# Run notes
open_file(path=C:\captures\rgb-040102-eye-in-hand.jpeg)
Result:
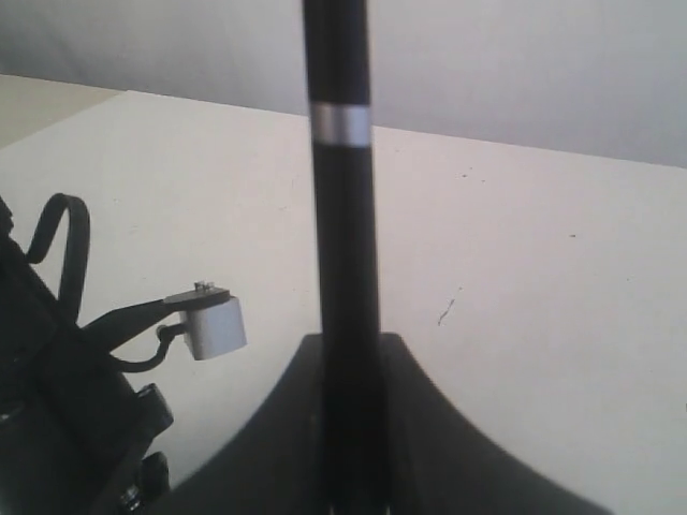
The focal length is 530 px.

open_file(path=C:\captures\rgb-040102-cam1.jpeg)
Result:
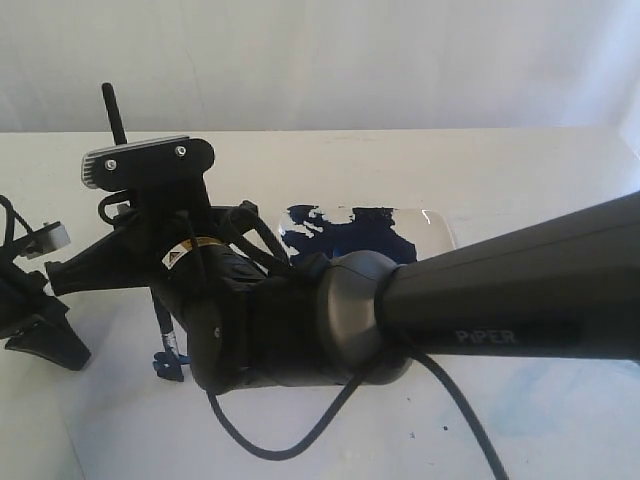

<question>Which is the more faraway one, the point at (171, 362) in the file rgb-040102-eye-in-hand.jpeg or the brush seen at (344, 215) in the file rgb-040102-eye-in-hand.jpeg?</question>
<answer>the point at (171, 362) in the file rgb-040102-eye-in-hand.jpeg</answer>
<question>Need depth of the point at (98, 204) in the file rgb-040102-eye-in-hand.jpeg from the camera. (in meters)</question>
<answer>0.586 meters</answer>
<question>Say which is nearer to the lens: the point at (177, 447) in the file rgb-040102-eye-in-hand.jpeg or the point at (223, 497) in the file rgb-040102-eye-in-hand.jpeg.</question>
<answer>the point at (223, 497) in the file rgb-040102-eye-in-hand.jpeg</answer>
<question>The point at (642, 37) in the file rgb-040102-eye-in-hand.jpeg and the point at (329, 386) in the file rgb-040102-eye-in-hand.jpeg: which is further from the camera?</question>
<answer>the point at (642, 37) in the file rgb-040102-eye-in-hand.jpeg</answer>
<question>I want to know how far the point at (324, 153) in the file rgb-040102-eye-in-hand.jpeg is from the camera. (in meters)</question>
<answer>0.084 meters</answer>
